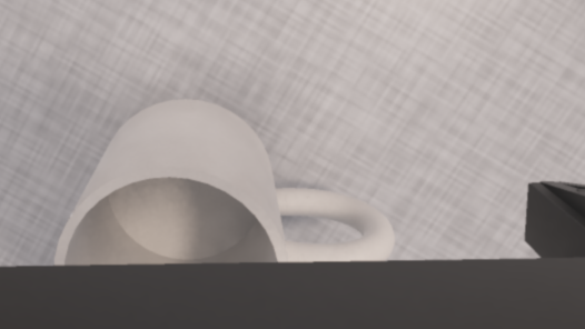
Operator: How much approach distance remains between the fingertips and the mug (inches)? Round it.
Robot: 5 in.
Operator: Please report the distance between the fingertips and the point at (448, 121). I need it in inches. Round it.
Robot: 7 in.
